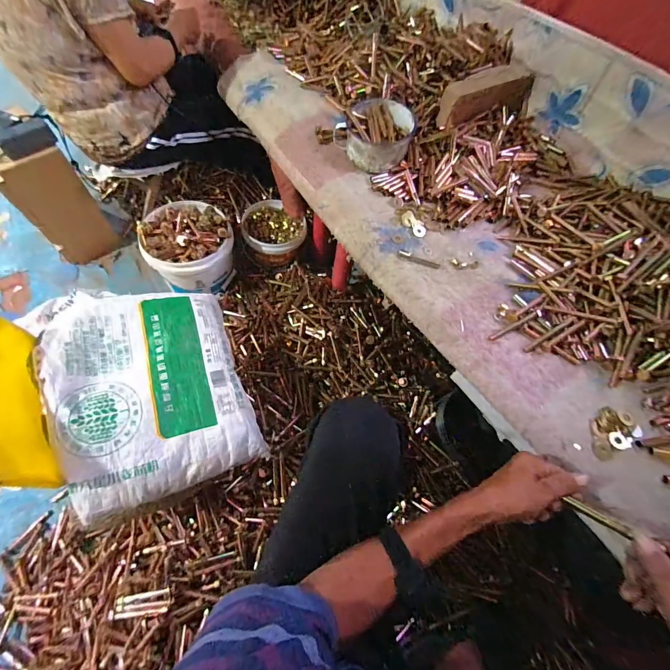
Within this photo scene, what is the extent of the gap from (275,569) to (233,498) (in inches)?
6.99

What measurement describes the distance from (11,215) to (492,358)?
185.7 cm

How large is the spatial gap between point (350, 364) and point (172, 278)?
0.611 m

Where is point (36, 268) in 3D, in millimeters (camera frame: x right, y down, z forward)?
(-1111, -248, 1153)

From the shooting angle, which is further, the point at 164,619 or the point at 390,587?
the point at 164,619

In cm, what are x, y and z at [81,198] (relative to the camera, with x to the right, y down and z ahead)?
(-85.5, -46.0, 104.6)

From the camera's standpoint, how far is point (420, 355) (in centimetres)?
107.7

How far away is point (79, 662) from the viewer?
25.05 inches

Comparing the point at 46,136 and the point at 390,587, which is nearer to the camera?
the point at 390,587

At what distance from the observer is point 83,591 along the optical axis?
2.228 ft

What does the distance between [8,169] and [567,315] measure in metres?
1.419

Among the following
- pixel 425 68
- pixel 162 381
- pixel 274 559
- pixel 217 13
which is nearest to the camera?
pixel 162 381

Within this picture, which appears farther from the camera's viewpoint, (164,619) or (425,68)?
(425,68)

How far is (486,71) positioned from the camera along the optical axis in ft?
2.590

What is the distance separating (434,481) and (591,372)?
0.418 m

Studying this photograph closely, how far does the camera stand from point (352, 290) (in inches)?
43.00

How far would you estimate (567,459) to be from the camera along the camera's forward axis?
1.554ft

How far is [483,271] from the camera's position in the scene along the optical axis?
648 millimetres

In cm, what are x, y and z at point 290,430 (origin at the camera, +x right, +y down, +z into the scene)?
(-12.0, 25.0, 84.8)

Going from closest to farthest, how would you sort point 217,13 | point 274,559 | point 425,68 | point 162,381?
1. point 162,381
2. point 274,559
3. point 425,68
4. point 217,13

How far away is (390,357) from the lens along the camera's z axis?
0.987 m

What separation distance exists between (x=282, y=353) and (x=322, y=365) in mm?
121

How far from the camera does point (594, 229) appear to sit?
681mm
